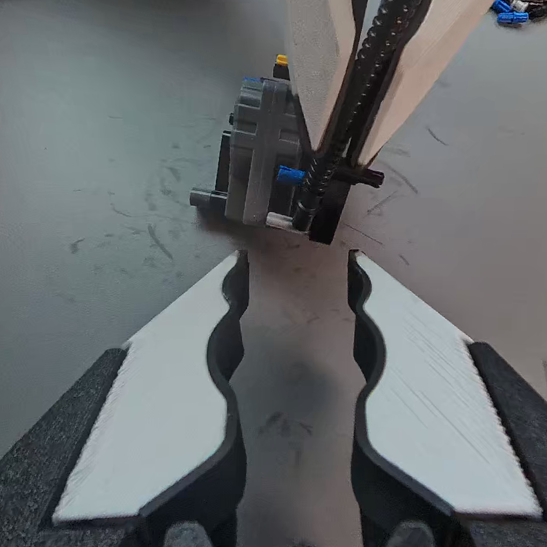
<question>What distance is the spot at pixel <377, 490> from the camera at, in meters? A rough figure will do. Tell me briefly.</question>
<answer>About 0.07 m from the camera.</answer>
<question>Relative to the camera, is the spot at pixel <326, 446> nearer than the spot at pixel <462, 430>? (Y/N)</question>
<answer>N.</answer>
<question>For the log: distance between the spot at pixel <370, 466> and the spot at pixel <92, 464>, in meters? A rough figure will do. Tell me briefly.</question>
<answer>Close to 0.04 m.</answer>
<question>Pick the nearer of the spot at pixel <145, 289> and the spot at pixel <370, 466>. Tell me briefly.</question>
<answer>The spot at pixel <370, 466>.</answer>
